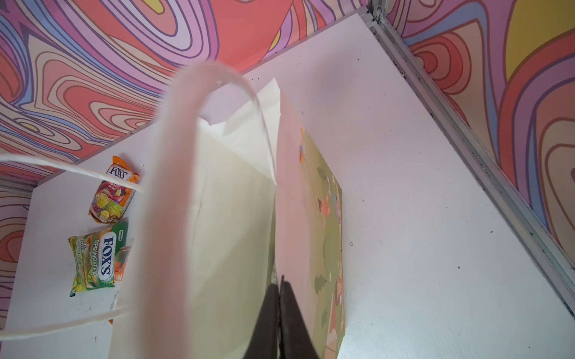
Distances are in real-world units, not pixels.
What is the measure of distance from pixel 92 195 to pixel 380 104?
77.5 cm

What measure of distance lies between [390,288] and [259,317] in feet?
1.02

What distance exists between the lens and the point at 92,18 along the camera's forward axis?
395 mm

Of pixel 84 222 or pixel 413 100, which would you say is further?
pixel 84 222

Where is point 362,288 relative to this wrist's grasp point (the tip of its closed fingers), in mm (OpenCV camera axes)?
(136, 111, 218)

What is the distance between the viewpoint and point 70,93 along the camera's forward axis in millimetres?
499

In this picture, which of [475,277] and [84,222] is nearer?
[475,277]

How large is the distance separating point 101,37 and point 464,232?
2.452 ft

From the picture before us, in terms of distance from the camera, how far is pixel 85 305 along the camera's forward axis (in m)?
0.47

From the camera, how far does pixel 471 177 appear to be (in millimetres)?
312

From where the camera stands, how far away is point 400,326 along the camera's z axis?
286 mm

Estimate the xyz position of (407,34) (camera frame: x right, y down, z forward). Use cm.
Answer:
(29.4, -30.3, 44.9)

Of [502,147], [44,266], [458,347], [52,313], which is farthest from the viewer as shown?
[44,266]

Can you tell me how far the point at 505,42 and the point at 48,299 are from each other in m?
1.03

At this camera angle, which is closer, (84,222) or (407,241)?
(407,241)

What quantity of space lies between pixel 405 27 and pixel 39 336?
1.09 metres

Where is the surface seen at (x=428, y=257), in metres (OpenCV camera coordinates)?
(0.227, 0.111, 0.299)

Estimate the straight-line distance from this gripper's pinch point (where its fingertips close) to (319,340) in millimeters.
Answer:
76

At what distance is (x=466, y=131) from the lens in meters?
0.38

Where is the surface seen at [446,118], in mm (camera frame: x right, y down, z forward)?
(334, -111, 392)

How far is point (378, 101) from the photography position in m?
0.40

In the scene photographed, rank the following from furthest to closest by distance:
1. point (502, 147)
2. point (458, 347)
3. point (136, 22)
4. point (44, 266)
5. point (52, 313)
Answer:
point (44, 266) > point (52, 313) > point (136, 22) > point (502, 147) > point (458, 347)

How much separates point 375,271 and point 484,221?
0.17 metres

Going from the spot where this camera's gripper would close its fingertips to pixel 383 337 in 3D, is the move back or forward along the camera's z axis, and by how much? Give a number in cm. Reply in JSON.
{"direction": "forward", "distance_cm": 19.4}

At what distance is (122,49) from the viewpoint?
1.476 feet

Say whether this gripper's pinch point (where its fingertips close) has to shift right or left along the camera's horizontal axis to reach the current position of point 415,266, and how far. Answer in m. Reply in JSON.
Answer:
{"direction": "right", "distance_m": 0.211}

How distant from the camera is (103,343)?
42.3 cm
